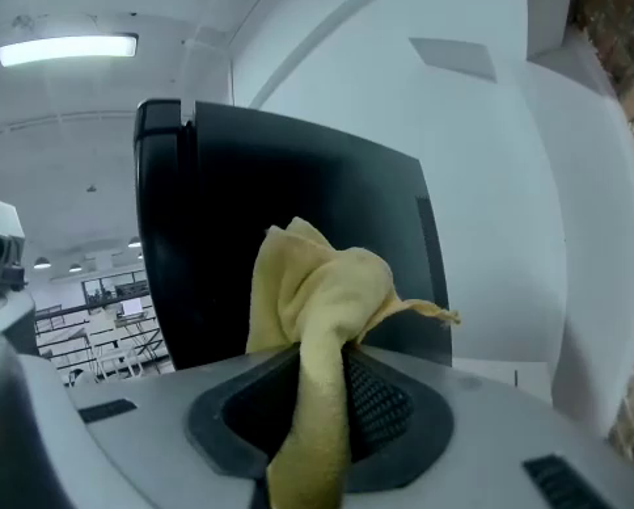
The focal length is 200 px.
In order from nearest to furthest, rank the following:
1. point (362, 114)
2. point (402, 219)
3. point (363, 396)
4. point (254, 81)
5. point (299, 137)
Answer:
1. point (363, 396)
2. point (299, 137)
3. point (402, 219)
4. point (362, 114)
5. point (254, 81)

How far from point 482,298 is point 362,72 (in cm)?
90.1

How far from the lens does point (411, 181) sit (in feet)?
0.900

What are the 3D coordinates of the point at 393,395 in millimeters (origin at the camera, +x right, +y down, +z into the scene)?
(29, 54, 64)

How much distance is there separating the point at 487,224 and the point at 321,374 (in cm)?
57.6

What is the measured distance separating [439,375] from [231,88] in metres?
2.050

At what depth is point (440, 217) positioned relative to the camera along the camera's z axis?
520mm

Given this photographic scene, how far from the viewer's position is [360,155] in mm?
204

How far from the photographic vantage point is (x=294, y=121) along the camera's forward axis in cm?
15.6

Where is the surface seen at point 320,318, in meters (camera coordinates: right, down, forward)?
(0.002, 0.036, 0.108)

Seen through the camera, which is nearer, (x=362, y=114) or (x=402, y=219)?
(x=402, y=219)

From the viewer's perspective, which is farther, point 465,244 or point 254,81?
point 254,81

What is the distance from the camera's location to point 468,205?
1.503ft

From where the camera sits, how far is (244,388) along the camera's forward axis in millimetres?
63

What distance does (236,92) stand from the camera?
4.096ft

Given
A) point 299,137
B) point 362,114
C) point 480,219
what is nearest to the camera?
point 299,137

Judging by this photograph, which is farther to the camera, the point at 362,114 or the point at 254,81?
the point at 254,81

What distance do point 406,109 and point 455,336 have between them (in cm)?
73.9

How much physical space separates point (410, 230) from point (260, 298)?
21.6 centimetres

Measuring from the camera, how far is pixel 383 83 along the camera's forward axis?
564mm

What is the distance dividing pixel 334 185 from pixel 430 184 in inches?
19.75

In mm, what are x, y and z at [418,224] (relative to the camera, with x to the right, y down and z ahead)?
(148, -43, 268)

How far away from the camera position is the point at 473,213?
0.450 metres
